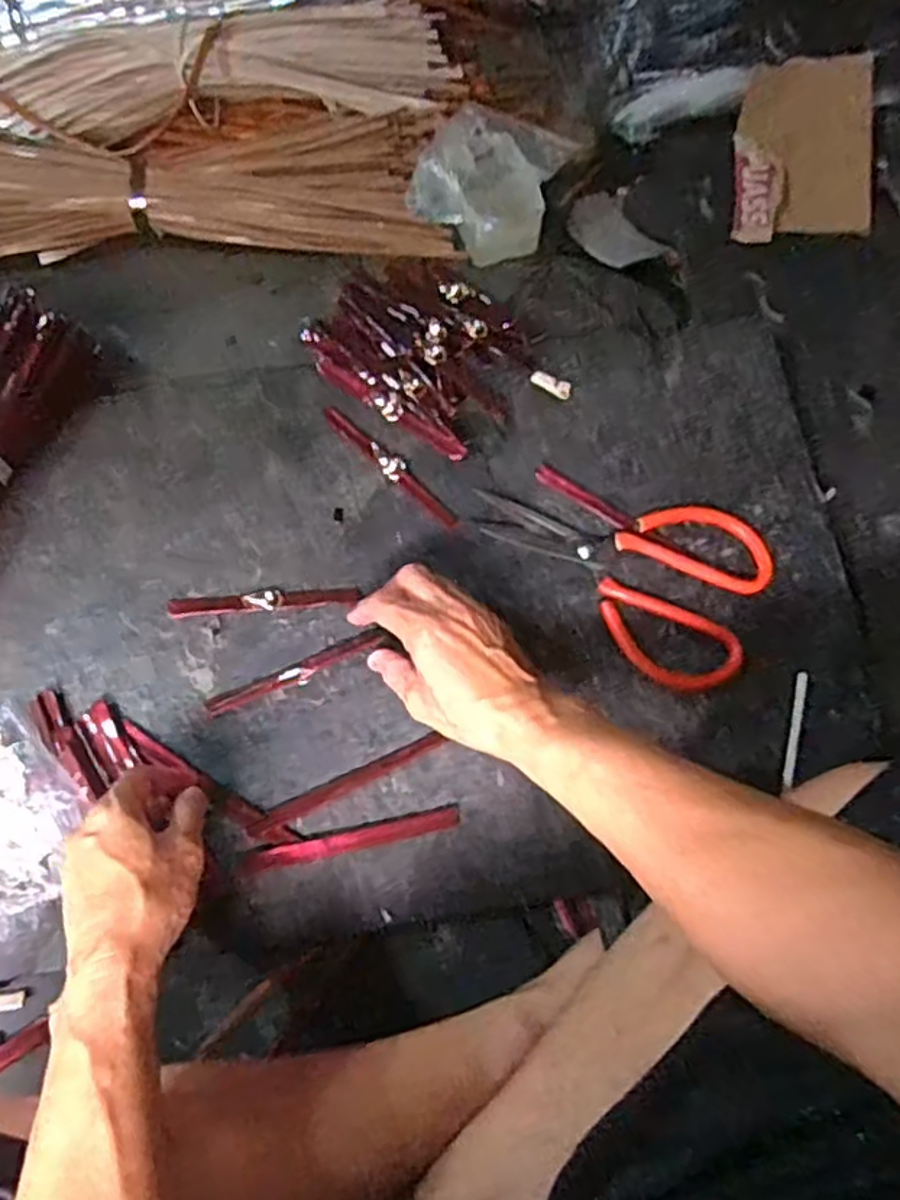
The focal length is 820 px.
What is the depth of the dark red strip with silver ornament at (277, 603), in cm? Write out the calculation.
Endpoints: (166, 606), (365, 593)
Real size ≈ 14.7 cm
Size in pixels = sqrt((365 - 166)^2 + (606 - 593)^2) = 199 px
Distance from the camera = focal length * real size / size in pixels = 820 * 14.7 / 199 = 60.6 cm
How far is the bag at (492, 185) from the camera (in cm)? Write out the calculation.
Endpoints: (534, 126), (473, 265)
Real size ≈ 13.5 cm
Size in pixels = sqrt((534 - 473)^2 + (265 - 126)^2) = 152 px
Distance from the camera = focal length * real size / size in pixels = 820 * 13.5 / 152 = 72.8 cm
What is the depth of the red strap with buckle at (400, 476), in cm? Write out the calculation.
Endpoints: (331, 408), (455, 528)
Real size ≈ 13.5 cm
Size in pixels = sqrt((455 - 331)^2 + (528 - 408)^2) = 173 px
Distance from the camera = focal length * real size / size in pixels = 820 * 13.5 / 173 = 64.0 cm
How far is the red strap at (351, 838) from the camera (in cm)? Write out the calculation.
Endpoints: (243, 855), (458, 822)
Real size ≈ 14.8 cm
Size in pixels = sqrt((458 - 243)^2 + (855 - 822)^2) = 218 px
Distance from the camera = focal length * real size / size in pixels = 820 * 14.8 / 218 = 55.7 cm
